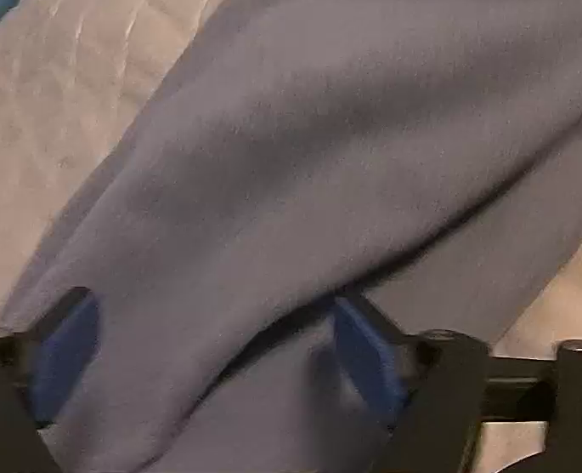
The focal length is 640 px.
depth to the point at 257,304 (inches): 7.5
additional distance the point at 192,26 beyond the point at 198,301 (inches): 4.6
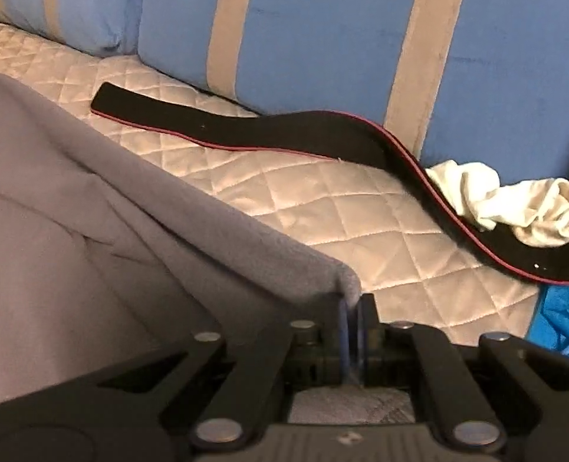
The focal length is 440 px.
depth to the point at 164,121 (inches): 18.2
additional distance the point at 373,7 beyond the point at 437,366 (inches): 11.1
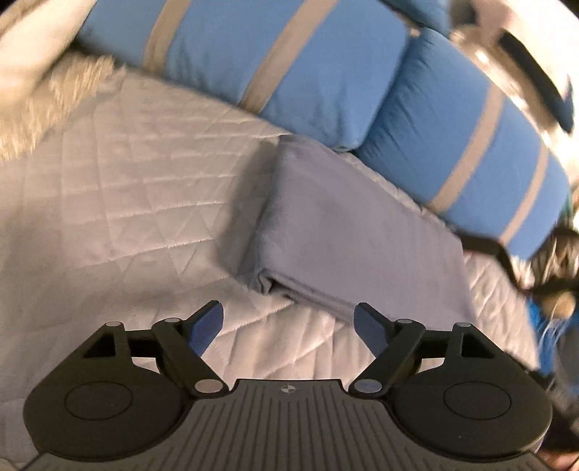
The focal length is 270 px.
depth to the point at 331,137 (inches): 17.0
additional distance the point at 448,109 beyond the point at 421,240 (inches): 2.0
